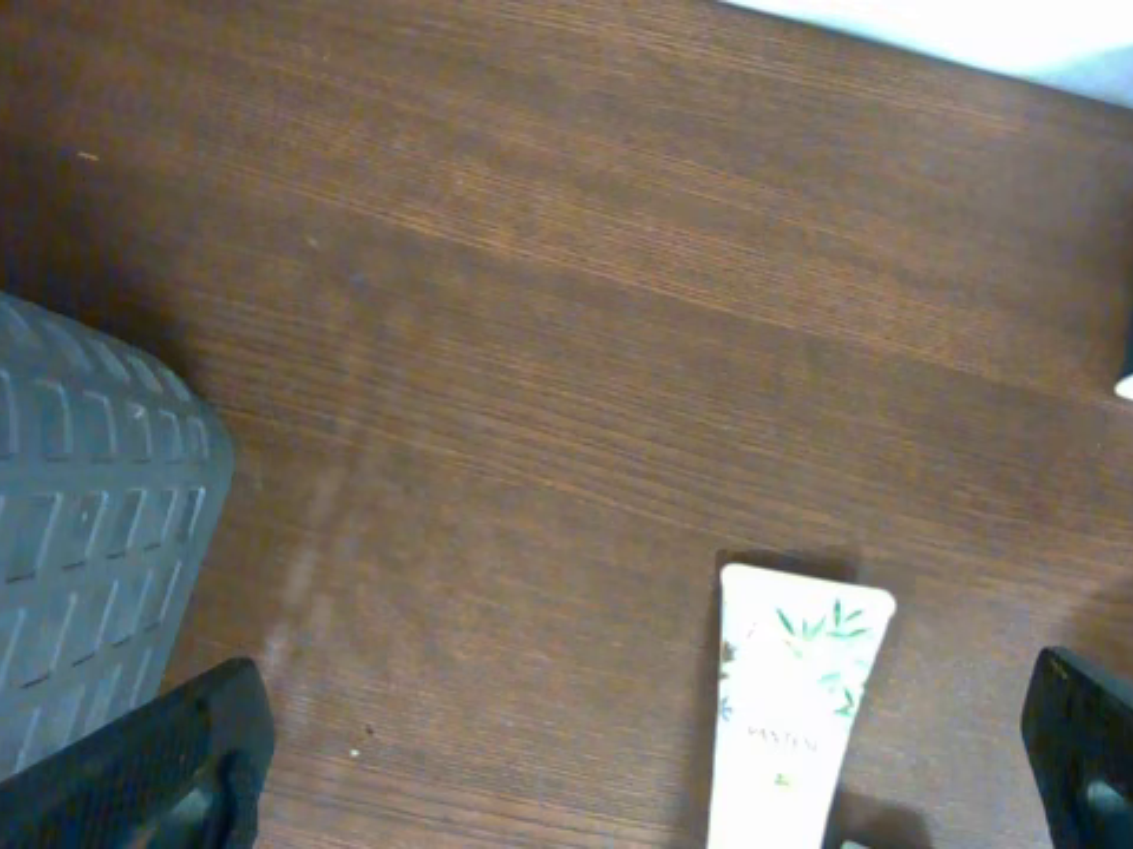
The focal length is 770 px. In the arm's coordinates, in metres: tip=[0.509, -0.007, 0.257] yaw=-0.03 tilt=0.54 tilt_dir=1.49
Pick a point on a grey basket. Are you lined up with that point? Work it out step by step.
Grey basket: pixel (62, 444)
Where the gripper would land: (631, 547)
Error right in the picture ≈ -0.163 m
Error up in the picture ≈ 0.036 m
Picture right, in the arm's axes = (cos(yaw), sin(yaw)) = (cos(-0.03), sin(-0.03)) = (1.000, -0.030)
Picture up, in the arm's axes = (-sin(yaw), cos(yaw)) = (0.030, 1.000)
Move = error right * picture right + error up * picture up = -0.163 * (1.000, -0.030) + 0.036 * (0.030, 1.000) = (-0.162, 0.041) m
New position = tip + move = (0.509, -0.007) + (-0.162, 0.041) = (0.347, 0.034) m
Length of the move = sqrt((-0.162)^2 + 0.041^2) = 0.167 m
Lined up (within 0.02 m)? 0.167 >= 0.02, so no
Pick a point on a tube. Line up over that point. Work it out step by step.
Tube: pixel (801, 623)
Where the gripper would land: (631, 547)
Error right in the picture ≈ 0.074 m
Error up in the picture ≈ -0.031 m
Picture right, in the arm's axes = (cos(yaw), sin(yaw)) = (cos(-0.03), sin(-0.03)) = (1.000, -0.030)
Picture up, in the arm's axes = (-sin(yaw), cos(yaw)) = (0.030, 1.000)
Move = error right * picture right + error up * picture up = 0.074 * (1.000, -0.030) + (-0.031) * (0.030, 1.000) = (0.073, -0.033) m
New position = tip + move = (0.509, -0.007) + (0.073, -0.033) = (0.582, -0.040) m
Length of the move = sqrt(0.073^2 + (-0.033)^2) = 0.080 m
Lined up before moving (within 0.02 m)? 0.080 >= 0.02, so no
